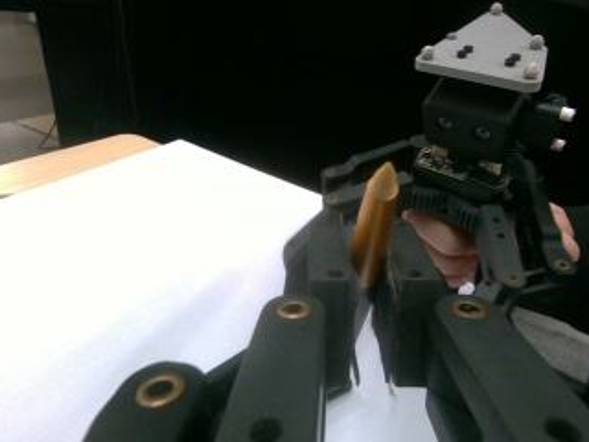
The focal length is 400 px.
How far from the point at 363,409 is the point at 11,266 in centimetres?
30.1

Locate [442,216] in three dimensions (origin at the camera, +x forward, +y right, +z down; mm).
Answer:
(215, 82, -3)

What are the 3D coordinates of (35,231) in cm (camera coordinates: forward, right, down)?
(38.1, -23.8, 0.9)

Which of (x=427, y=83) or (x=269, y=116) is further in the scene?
(x=269, y=116)

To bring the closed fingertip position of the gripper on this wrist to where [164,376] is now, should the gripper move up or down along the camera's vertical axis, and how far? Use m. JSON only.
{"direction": "down", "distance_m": 0.016}

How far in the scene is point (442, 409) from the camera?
0.231 feet

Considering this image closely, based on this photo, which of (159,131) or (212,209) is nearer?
(212,209)

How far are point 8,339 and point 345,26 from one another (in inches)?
37.97

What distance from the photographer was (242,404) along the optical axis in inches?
2.01

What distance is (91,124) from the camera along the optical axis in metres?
1.379

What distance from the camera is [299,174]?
122.2 centimetres

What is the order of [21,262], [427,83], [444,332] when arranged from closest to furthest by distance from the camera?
[444,332] < [21,262] < [427,83]

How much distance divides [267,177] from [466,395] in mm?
521

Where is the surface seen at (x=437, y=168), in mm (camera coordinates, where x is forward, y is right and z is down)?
(210, 77, -28)

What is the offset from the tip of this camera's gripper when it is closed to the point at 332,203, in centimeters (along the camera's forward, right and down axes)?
(10.0, 0.3, -1.6)

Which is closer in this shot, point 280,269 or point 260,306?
point 260,306

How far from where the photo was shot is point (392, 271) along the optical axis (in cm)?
8.2

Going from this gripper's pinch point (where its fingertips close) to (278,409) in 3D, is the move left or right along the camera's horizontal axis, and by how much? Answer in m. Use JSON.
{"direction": "left", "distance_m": 0.020}

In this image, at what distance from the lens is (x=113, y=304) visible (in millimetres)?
320

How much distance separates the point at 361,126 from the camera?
107.4 cm

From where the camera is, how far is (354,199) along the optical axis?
0.682ft

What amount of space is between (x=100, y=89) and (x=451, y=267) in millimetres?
1402

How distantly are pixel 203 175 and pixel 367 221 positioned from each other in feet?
1.555

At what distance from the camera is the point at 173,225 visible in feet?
1.402

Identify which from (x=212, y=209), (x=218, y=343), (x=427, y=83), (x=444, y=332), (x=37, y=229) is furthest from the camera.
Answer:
(x=427, y=83)

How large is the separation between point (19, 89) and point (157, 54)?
26.19 inches

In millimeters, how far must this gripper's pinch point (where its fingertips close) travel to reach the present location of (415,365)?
40
